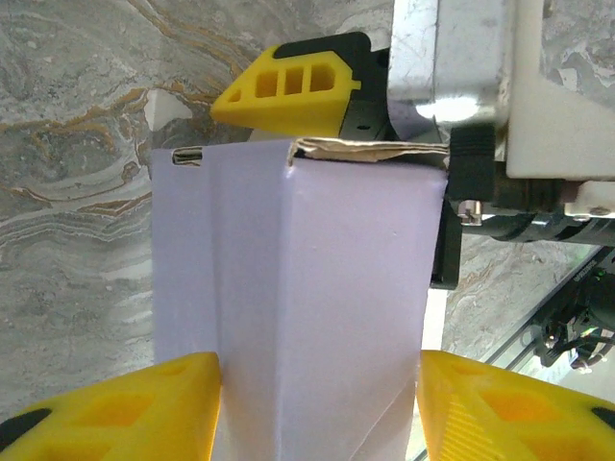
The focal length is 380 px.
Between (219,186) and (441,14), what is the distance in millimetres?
61

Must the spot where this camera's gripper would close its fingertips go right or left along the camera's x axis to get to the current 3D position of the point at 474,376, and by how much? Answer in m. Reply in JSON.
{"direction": "right", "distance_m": 0.031}

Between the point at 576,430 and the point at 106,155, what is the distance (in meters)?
0.187

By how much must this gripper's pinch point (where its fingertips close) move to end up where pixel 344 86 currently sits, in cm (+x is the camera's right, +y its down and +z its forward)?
(1.0, -8.7, 4.3)

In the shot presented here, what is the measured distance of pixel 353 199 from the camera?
7.1 cm

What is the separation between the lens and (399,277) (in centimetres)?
8.0

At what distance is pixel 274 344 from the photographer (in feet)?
0.234

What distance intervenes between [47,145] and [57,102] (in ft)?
0.061

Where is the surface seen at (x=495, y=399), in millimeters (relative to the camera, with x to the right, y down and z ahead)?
(34, 31, 69)

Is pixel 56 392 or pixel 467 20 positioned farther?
pixel 56 392

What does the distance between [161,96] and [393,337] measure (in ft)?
0.514

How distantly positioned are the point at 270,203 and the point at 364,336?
34 millimetres

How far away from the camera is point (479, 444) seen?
0.059 metres

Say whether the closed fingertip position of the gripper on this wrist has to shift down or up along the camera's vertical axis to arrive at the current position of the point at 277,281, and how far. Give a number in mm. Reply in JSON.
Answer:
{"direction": "up", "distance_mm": 26}

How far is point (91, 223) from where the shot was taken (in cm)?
17.2

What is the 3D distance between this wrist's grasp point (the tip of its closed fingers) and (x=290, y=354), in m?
0.025

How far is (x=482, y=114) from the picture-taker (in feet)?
0.260

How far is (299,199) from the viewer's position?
6.6 cm

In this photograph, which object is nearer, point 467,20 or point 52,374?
point 467,20

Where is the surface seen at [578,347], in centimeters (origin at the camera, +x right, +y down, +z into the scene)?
(32.1, 14.0, 45.0)

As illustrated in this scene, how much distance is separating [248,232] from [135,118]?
0.129 metres

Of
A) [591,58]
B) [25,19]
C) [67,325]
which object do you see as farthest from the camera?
[591,58]

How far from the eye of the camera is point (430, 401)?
8.3cm

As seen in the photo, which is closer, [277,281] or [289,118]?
[277,281]

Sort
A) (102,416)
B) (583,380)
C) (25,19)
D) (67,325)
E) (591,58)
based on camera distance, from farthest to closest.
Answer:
(583,380) > (591,58) > (67,325) > (25,19) > (102,416)

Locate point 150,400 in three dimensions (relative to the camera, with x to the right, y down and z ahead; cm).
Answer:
(-3.0, 3.1, 6.8)

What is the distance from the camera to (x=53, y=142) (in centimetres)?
15.9
